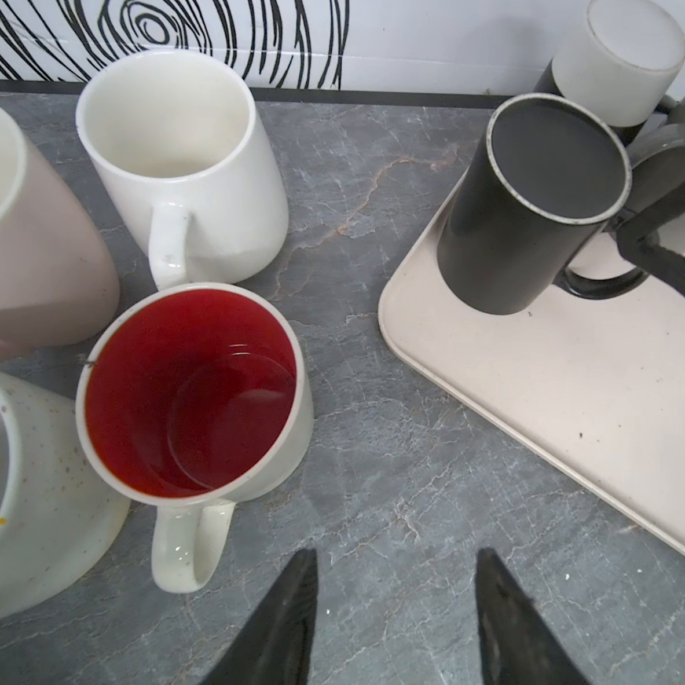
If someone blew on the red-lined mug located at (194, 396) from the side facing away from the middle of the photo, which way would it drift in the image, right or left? right
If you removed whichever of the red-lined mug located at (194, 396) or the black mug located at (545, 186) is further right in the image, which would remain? the red-lined mug
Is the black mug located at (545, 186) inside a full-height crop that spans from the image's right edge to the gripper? yes
